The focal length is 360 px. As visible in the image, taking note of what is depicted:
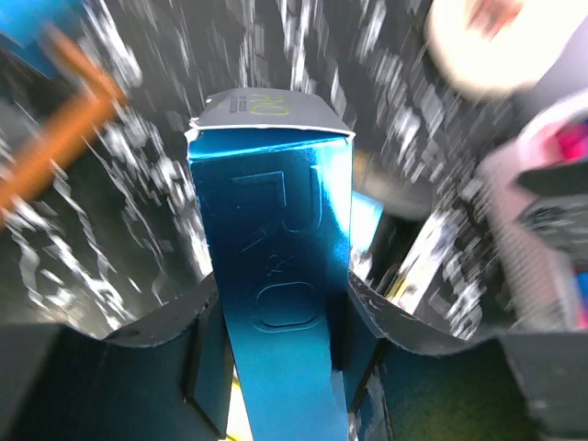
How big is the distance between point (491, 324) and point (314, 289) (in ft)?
1.763

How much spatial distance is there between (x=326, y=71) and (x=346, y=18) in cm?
8.3

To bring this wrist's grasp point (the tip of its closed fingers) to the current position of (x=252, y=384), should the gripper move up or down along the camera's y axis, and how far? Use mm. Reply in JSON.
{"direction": "down", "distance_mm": 37}

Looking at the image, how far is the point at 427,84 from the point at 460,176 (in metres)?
0.144

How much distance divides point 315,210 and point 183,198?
30.5 cm

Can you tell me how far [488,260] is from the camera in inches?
21.38

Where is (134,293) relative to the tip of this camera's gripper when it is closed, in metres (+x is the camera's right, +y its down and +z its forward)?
(-0.157, 0.050, 0.203)

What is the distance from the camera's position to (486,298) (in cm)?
53.7

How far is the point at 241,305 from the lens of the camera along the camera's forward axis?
0.107 m

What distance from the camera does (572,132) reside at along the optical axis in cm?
48.4

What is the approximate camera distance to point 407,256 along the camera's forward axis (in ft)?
1.417

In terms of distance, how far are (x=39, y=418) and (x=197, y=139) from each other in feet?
0.229

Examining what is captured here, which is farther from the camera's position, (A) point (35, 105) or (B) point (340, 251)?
(A) point (35, 105)

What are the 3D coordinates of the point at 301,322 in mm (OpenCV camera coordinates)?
(2, 32, 114)

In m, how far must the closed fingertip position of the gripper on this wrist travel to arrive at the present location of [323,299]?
0.039

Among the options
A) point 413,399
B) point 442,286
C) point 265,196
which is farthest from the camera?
point 442,286

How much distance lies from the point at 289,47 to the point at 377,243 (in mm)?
266

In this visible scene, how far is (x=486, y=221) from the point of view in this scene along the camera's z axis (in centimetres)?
54.5

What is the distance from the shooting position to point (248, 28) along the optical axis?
16.21 inches

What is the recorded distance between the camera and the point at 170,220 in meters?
0.369

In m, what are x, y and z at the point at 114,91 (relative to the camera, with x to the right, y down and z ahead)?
(-0.163, -0.119, 0.319)

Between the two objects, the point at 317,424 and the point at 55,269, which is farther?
the point at 55,269

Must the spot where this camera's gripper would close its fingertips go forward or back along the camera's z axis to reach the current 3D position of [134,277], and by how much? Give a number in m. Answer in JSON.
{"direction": "forward", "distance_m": 0.204}

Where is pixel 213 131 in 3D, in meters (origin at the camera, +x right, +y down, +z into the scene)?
(-0.021, -0.024, 0.091)

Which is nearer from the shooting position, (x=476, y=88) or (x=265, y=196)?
(x=265, y=196)

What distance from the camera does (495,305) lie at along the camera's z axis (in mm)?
544

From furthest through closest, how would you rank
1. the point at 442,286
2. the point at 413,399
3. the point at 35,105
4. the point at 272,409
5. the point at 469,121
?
the point at 469,121, the point at 442,286, the point at 35,105, the point at 272,409, the point at 413,399
